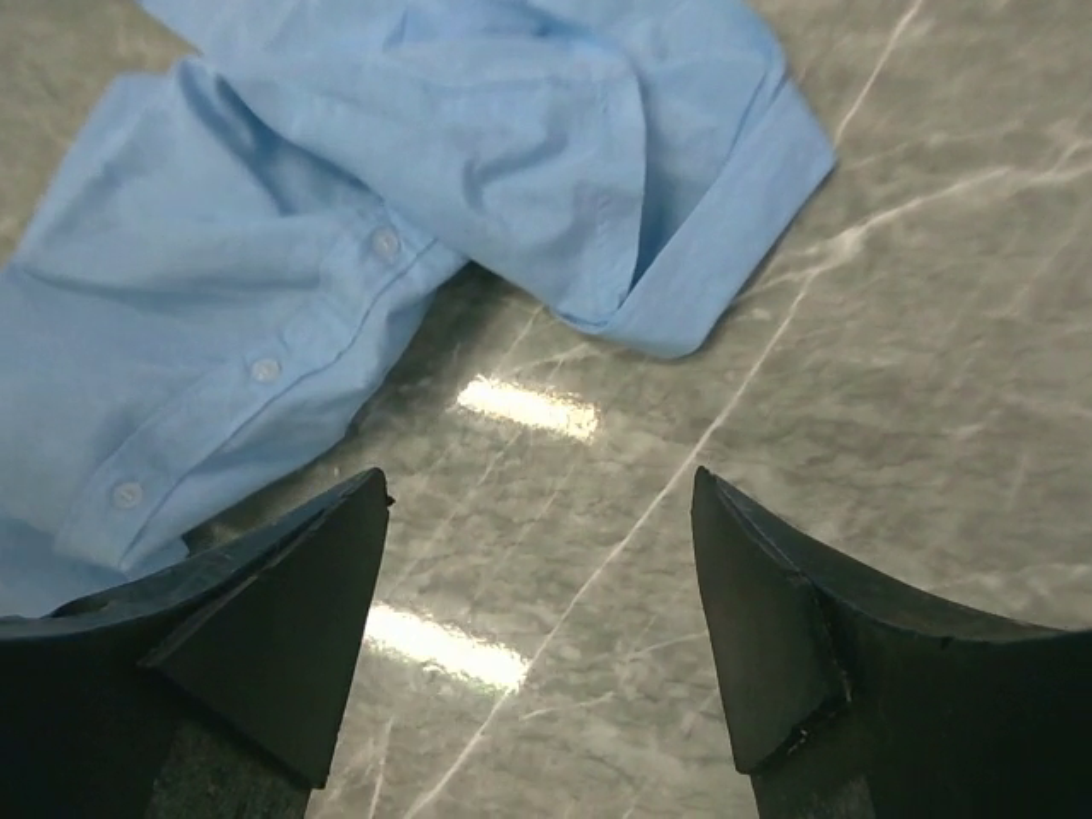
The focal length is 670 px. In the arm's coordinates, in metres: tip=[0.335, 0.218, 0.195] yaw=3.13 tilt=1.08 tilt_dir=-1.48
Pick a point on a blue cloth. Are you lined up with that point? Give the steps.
Blue cloth: at (260, 212)
Going straight down, the gripper lands at: (625, 515)
Error right in the picture ≈ -0.154 m
Error up in the picture ≈ 0.132 m
Picture right, in the arm's axes = (cos(yaw), sin(yaw)) = (cos(3.13), sin(3.13)) = (-1.000, 0.012)
Picture up, in the arm's axes = (-sin(yaw), cos(yaw)) = (-0.012, -1.000)
Move = error right × picture right + error up × picture up = -0.154 × (-1.000, 0.012) + 0.132 × (-0.012, -1.000) = (0.152, -0.134) m
New position = tip + move = (0.335, 0.218) + (0.152, -0.134) = (0.487, 0.084) m
Length of the move = √(0.152² + (-0.134)²) = 0.203 m
Lined up (within 0.02 m)? 0.203 ≥ 0.02, so no
